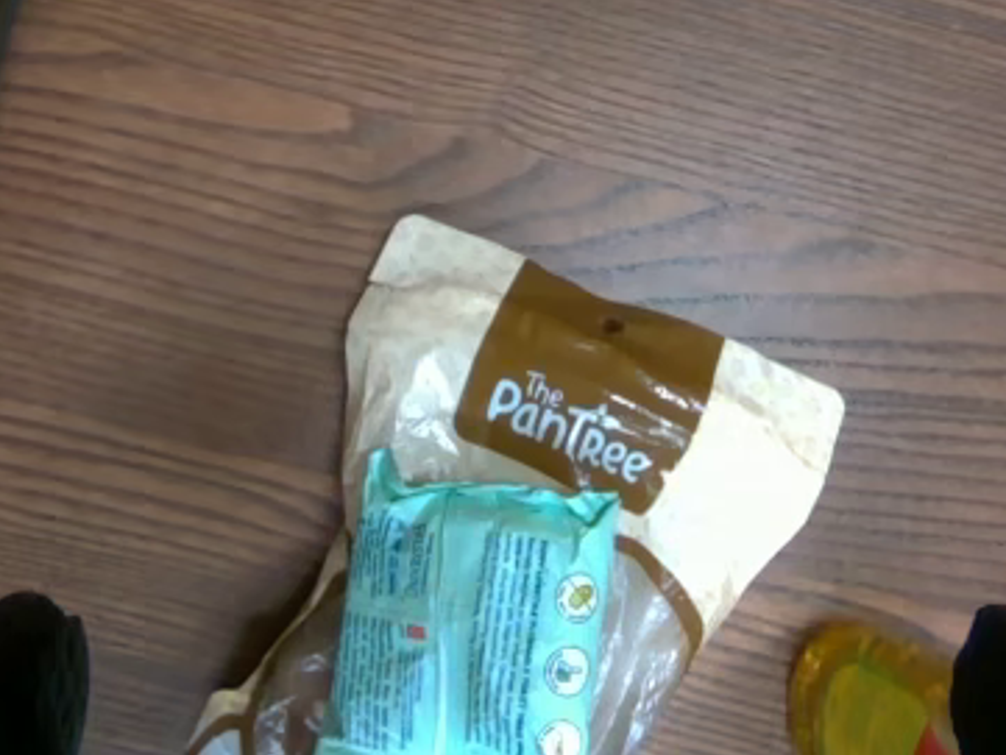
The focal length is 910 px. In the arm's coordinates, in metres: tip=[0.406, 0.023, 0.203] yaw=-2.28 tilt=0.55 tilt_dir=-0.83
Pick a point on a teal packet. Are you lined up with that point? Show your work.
Teal packet: at (455, 734)
Spot straight below the gripper: (457, 501)
Gap right in the picture ≈ 0.001 m
Gap up in the picture ≈ -0.062 m
Picture right, in the arm's axes = (cos(yaw), sin(yaw)) = (cos(-2.28), sin(-2.28)) = (-0.651, -0.759)
Picture up, in the arm's axes = (-sin(yaw), cos(yaw)) = (0.759, -0.651)
Move = gap right × picture right + gap up × picture up = 0.001 × (-0.651, -0.759) + (-0.062) × (0.759, -0.651) = (-0.048, 0.040) m
Goal = tip + move = (0.406, 0.023) + (-0.048, 0.040) = (0.358, 0.063) m
Distance to move = √((-0.048)² + 0.040²) = 0.062 m
Lined up (within 0.02 m)? 0.062 ≥ 0.02, so no
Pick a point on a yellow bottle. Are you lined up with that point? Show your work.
Yellow bottle: at (870, 717)
Spot straight below the gripper: (457, 501)
Gap right in the picture ≈ 0.118 m
Gap up in the picture ≈ -0.061 m
Picture right, in the arm's axes = (cos(yaw), sin(yaw)) = (cos(-2.28), sin(-2.28)) = (-0.651, -0.759)
Picture up, in the arm's axes = (-sin(yaw), cos(yaw)) = (0.759, -0.651)
Move = gap right × picture right + gap up × picture up = 0.118 × (-0.651, -0.759) + (-0.061) × (0.759, -0.651) = (-0.123, -0.050) m
Goal = tip + move = (0.406, 0.023) + (-0.123, -0.050) = (0.283, -0.027) m
Distance to move = √((-0.123)² + (-0.050)²) = 0.133 m
Lined up (within 0.02 m)? 0.133 ≥ 0.02, so no
